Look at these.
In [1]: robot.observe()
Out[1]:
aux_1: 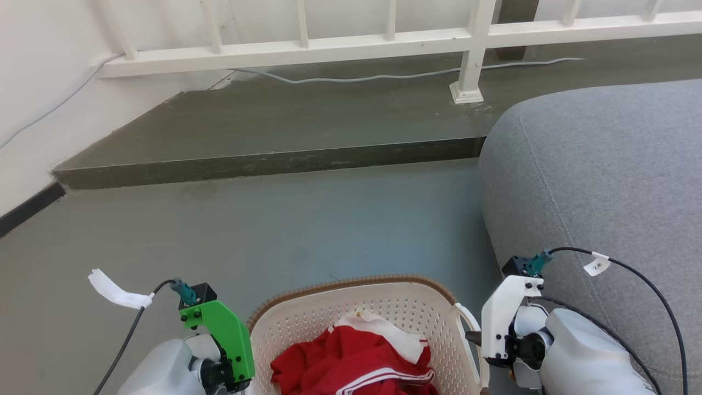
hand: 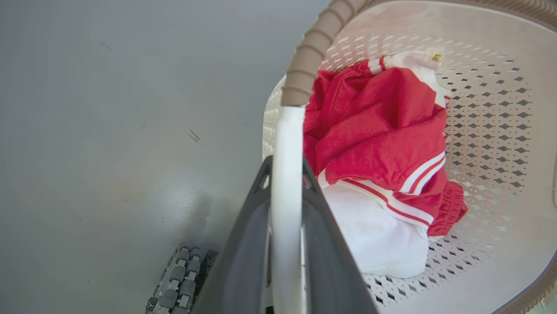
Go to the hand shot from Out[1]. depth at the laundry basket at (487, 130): 21.7 centimetres
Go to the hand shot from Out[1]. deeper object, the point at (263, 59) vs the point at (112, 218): the point at (112, 218)
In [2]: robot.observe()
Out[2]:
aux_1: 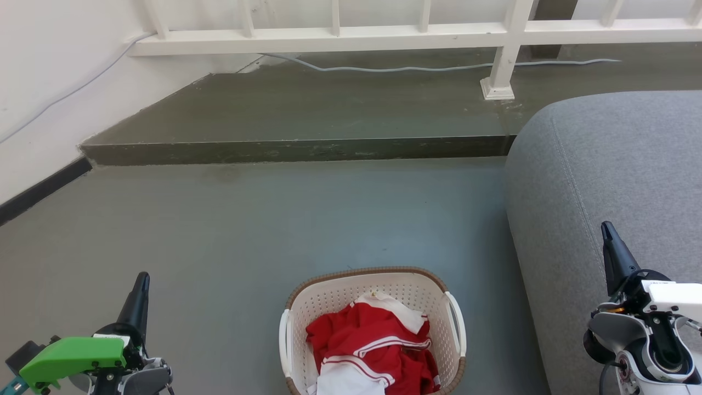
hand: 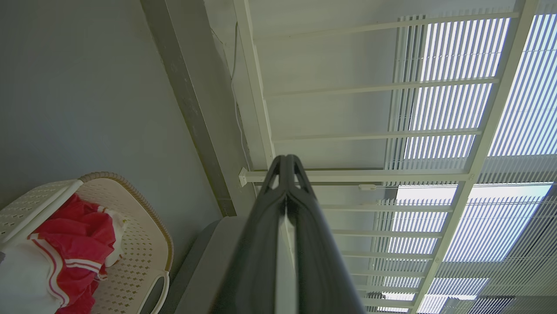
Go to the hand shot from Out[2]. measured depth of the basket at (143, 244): 45.5 centimetres
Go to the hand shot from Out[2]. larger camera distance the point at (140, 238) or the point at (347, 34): the point at (347, 34)
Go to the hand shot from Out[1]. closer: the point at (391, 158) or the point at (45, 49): the point at (391, 158)
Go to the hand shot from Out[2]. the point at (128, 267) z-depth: 44.0 centimetres
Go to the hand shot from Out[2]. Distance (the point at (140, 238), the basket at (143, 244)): 1.4 centimetres
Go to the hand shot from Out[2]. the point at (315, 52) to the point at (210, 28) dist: 41.2 centimetres
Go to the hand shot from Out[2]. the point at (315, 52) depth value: 82.1 centimetres
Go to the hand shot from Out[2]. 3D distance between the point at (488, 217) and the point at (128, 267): 150.1 centimetres
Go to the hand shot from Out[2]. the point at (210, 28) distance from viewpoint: 79.5 centimetres
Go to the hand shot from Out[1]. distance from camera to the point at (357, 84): 18.4 centimetres
